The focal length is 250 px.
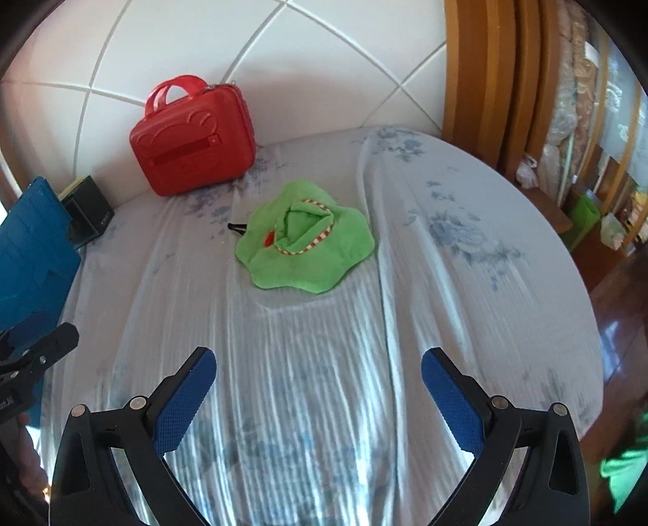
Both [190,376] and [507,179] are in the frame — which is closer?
[190,376]

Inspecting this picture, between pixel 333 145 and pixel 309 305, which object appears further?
pixel 333 145

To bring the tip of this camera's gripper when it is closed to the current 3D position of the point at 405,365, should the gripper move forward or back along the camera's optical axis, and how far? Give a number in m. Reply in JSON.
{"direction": "forward", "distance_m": 0.119}

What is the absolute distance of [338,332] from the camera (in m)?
0.285

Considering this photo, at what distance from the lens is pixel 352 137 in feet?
1.969

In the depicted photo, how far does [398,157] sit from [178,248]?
0.511 m

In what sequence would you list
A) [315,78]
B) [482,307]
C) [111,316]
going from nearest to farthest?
[482,307]
[111,316]
[315,78]

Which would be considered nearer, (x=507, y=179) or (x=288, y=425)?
(x=288, y=425)

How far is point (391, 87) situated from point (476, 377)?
0.740 metres

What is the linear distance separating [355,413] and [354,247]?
211mm

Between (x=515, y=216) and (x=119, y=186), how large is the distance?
3.506 feet

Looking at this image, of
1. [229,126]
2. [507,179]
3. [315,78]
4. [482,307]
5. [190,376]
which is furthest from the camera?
[507,179]

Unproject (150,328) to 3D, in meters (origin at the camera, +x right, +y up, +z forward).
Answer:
(-0.265, -0.083, 0.322)

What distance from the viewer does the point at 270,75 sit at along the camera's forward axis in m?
0.482

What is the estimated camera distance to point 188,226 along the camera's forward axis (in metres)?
0.458

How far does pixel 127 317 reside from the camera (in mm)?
341

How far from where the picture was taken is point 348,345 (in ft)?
0.897

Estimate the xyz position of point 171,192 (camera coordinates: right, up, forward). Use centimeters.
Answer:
(-37.0, 20.9, 52.4)

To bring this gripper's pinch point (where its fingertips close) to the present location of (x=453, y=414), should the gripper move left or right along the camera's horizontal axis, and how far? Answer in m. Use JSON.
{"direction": "right", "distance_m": 0.048}

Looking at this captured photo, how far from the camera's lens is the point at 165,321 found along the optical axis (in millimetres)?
327

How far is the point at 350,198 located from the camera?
0.431 metres

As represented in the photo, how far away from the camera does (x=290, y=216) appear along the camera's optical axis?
37.4cm

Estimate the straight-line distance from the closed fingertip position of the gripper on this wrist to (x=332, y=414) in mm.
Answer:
148

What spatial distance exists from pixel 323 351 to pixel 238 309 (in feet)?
0.427

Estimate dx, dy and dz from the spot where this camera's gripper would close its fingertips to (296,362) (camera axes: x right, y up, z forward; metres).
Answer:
(-0.027, -0.062, 0.141)

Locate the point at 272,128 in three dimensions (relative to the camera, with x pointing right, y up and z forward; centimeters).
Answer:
(-13.1, 41.5, 60.8)

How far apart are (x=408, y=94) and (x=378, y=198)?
46.6cm
